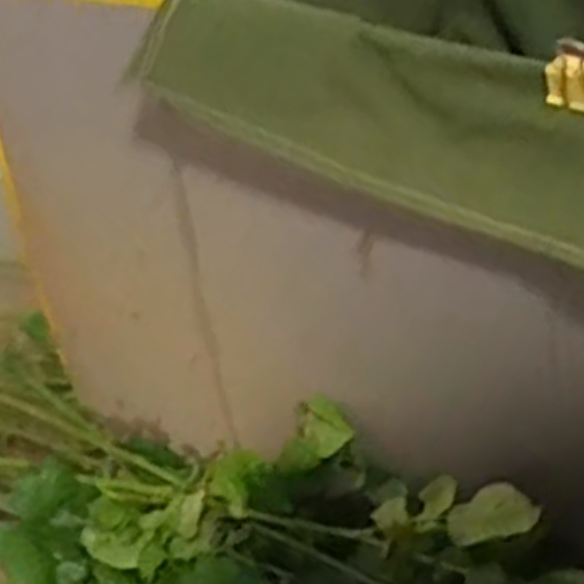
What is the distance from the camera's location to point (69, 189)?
77.3 cm

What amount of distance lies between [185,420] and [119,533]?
0.12 metres

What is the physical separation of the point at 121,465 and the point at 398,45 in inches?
16.09

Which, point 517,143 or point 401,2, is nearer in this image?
point 517,143

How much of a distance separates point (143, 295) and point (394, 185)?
0.28m

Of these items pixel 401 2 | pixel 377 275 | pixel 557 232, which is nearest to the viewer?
pixel 557 232

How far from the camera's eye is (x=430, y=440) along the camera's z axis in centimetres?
69.6

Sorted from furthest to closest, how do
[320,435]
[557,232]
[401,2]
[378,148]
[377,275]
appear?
1. [401,2]
2. [320,435]
3. [377,275]
4. [378,148]
5. [557,232]

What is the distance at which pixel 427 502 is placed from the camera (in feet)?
2.12

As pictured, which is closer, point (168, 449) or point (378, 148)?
point (378, 148)

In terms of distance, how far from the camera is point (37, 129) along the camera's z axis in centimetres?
75.4

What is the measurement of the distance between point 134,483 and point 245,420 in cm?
9.7

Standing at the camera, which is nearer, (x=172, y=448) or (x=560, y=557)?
(x=560, y=557)

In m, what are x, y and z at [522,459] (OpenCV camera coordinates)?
(0.143, 0.104, 0.666)

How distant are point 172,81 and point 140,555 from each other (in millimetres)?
321

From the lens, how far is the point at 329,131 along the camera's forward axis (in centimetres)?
58.2

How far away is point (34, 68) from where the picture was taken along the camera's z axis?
0.72 meters

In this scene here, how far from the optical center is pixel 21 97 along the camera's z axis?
0.74 metres

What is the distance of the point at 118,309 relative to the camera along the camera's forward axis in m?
0.82

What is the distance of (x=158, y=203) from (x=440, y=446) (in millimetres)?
239

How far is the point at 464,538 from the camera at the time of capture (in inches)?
23.96

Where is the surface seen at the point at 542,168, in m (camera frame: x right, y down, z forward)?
(0.120, -0.059, 0.523)

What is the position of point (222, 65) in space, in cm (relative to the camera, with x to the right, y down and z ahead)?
(-3.5, -11.8, 59.7)
